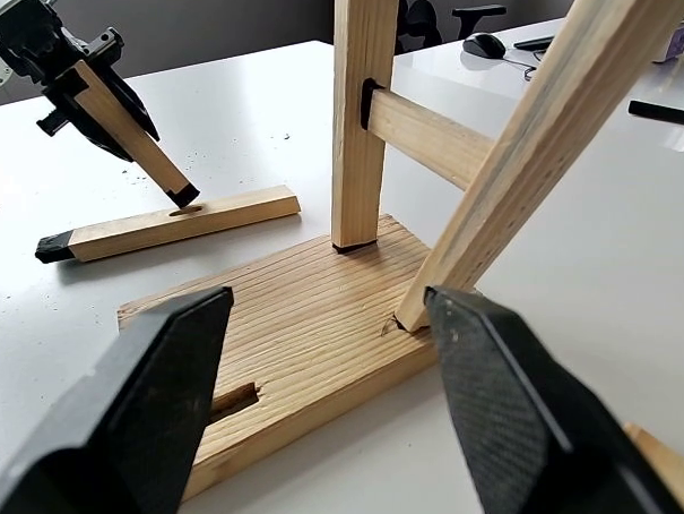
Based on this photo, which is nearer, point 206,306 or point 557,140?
point 206,306

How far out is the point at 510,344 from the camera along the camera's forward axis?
6.5 cm

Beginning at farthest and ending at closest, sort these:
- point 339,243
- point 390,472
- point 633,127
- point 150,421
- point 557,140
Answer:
point 633,127 > point 339,243 > point 390,472 > point 557,140 > point 150,421

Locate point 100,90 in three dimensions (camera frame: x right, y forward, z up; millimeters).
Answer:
(-193, 280, 133)

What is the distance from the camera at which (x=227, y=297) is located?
3.86 inches

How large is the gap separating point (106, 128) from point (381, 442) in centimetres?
31.8

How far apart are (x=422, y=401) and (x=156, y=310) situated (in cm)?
17.7

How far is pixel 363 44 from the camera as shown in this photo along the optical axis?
0.207m

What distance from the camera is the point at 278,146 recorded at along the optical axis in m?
0.468

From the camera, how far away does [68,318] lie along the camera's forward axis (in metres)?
0.264

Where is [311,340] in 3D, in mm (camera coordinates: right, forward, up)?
(-20, 217, -53)

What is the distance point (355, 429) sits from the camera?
196mm

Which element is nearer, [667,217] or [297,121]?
[667,217]

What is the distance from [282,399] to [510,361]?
155 mm

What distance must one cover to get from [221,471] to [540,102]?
0.217 m

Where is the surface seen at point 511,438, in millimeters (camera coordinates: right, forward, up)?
(30, 59, -32)

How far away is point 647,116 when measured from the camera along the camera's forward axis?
0.507m

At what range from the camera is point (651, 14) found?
9.7 cm

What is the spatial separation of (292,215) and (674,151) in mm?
473

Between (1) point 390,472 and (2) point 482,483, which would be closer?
(2) point 482,483

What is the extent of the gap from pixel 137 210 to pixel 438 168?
0.328 metres

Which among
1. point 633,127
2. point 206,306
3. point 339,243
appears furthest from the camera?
point 633,127

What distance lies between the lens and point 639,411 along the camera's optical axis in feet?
0.653
